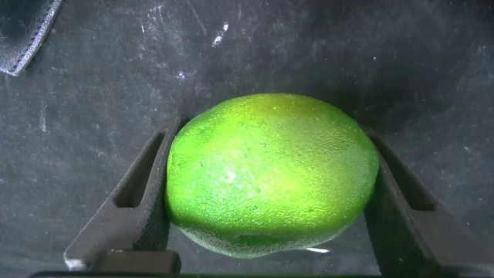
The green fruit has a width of 7.3cm.
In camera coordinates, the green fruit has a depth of 7.4cm.
